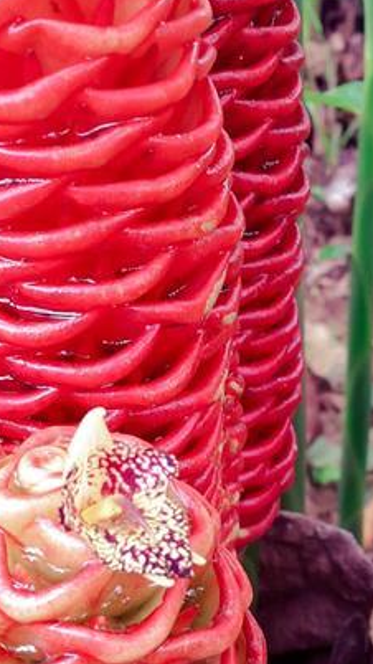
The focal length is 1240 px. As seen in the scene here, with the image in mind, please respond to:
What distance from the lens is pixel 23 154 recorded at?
0.34 meters

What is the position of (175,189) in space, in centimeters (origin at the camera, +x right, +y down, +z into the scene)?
(0, -4, 36)

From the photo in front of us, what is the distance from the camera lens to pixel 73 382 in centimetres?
37

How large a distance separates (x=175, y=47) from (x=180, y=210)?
0.05 m

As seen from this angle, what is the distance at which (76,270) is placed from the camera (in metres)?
0.37

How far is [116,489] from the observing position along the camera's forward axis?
1.06 feet

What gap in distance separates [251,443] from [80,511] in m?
0.23

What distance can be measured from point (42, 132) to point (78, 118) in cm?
1

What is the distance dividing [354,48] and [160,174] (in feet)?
5.84

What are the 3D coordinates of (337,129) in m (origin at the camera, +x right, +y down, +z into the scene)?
(0.23, -0.31, 1.94)

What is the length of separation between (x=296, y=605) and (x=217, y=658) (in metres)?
0.36

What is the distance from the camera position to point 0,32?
0.34 metres

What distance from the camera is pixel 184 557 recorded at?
1.05 feet

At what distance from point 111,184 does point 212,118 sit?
0.04 metres

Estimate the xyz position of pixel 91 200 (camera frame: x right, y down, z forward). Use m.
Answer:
(-0.03, -0.04, 0.35)

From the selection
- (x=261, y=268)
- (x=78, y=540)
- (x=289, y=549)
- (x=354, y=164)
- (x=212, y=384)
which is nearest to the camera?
(x=78, y=540)

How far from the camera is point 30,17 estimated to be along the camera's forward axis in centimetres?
34

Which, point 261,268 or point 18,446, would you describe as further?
point 261,268

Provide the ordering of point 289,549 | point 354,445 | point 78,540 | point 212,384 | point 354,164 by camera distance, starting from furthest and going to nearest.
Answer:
point 354,164 > point 354,445 > point 289,549 > point 212,384 > point 78,540

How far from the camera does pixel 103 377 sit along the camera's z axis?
1.22ft

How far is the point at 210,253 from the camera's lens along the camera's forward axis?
1.27 ft

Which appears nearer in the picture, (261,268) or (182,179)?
(182,179)

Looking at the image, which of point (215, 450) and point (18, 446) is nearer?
point (18, 446)
